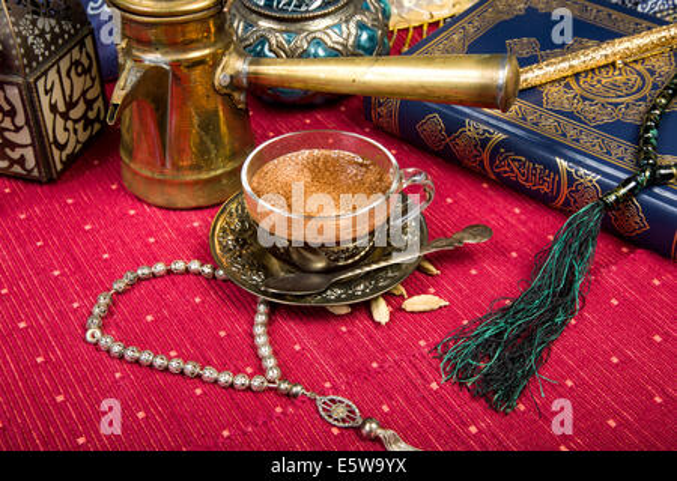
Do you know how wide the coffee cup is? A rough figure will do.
~7 cm.
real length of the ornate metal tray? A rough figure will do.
~10 cm.
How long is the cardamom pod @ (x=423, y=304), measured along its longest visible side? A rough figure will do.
~2 cm.
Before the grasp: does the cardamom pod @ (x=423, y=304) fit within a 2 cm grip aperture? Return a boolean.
True
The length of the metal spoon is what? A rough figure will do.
~12 cm.
